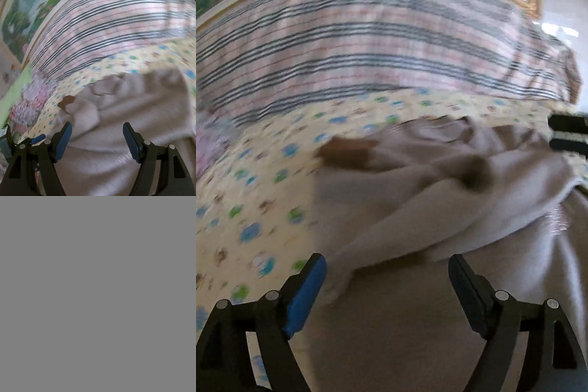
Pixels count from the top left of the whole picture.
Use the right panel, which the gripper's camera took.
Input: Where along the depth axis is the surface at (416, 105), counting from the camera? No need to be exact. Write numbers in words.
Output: thirty-eight centimetres
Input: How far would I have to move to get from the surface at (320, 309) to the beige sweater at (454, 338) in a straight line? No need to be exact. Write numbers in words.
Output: twelve centimetres
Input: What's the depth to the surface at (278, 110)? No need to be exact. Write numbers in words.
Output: thirty-nine centimetres
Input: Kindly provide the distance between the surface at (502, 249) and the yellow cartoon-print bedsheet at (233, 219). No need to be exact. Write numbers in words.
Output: thirty-six centimetres
